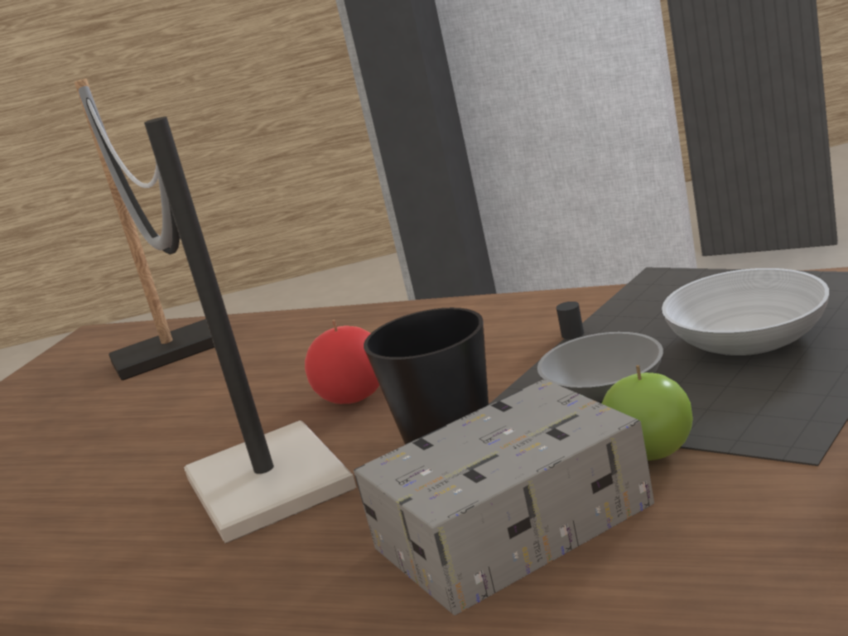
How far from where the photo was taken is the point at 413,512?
2.103 feet

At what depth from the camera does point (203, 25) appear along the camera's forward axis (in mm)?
4061

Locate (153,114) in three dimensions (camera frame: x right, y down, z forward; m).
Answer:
(-1.028, -0.773, 4.152)

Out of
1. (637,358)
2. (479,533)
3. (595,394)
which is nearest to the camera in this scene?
(479,533)

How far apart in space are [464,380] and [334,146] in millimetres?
3572

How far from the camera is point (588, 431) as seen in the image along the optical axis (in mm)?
684

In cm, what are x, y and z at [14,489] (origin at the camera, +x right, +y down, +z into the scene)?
(-35.4, 14.9, 94.4)

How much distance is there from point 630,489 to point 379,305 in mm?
528

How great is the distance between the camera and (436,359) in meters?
0.765

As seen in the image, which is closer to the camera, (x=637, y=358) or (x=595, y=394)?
(x=595, y=394)

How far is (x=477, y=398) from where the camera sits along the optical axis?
0.797 meters

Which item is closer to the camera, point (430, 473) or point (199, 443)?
point (430, 473)

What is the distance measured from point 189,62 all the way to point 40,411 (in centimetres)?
321.3

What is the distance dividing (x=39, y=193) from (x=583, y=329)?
364.9cm

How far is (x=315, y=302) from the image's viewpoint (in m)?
4.072

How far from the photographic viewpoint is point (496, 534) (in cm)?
64.5

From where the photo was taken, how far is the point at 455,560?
0.634m
